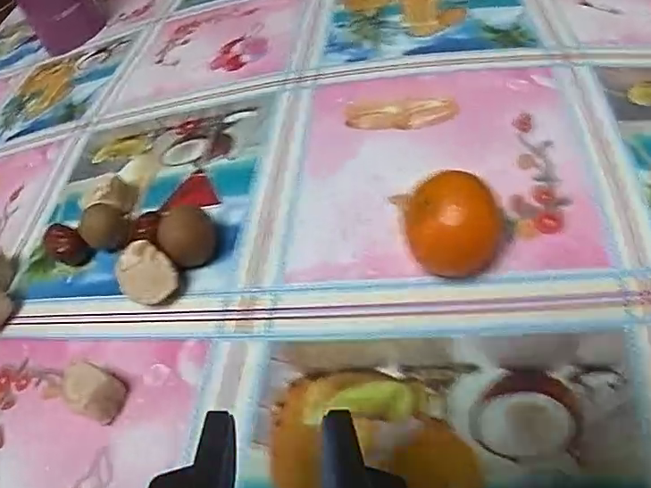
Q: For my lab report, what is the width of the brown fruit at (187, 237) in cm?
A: about 2.4 cm
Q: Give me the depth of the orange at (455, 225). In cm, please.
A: about 16.4 cm
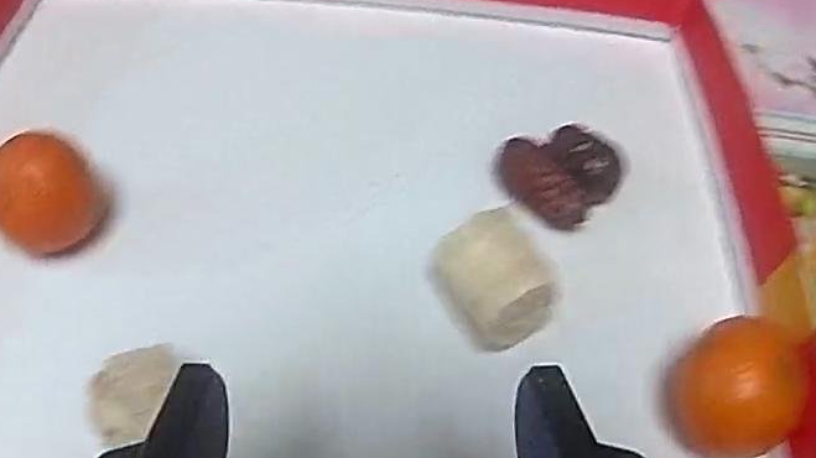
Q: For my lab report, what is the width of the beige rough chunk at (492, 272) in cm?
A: about 2.5 cm
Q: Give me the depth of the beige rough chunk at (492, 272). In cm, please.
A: about 17.8 cm
